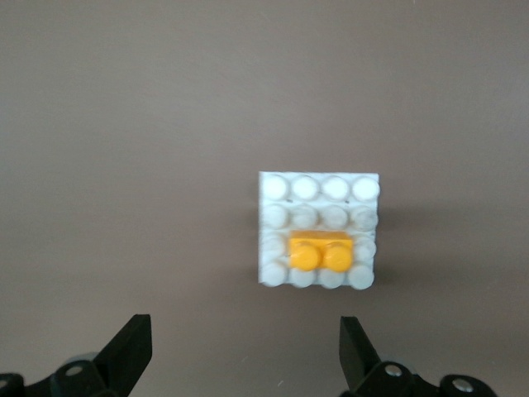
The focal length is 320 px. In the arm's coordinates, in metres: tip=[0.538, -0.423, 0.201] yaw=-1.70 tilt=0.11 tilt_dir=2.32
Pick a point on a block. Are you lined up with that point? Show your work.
Block: pixel (321, 252)
Going straight down, the gripper lands at: (270, 228)
Offset right in the image ≈ 0.053 m
Offset up in the image ≈ -0.016 m
Image right, in the arm's axes = (cos(yaw), sin(yaw)) = (cos(-1.70), sin(-1.70)) = (-0.129, -0.992)
Image up, in the arm's axes = (-sin(yaw), cos(yaw)) = (0.992, -0.129)
Move = offset right × image right + offset up × image up = 0.053 × (-0.129, -0.992) + (-0.016) × (0.992, -0.129) = (-0.023, -0.051) m
New position = tip + move = (0.538, -0.423) + (-0.023, -0.051) = (0.515, -0.474) m
Length of the move = √((-0.023)² + (-0.051)²) = 0.056 m
Lined up (within 0.02 m)? 0.056 ≥ 0.02, so no
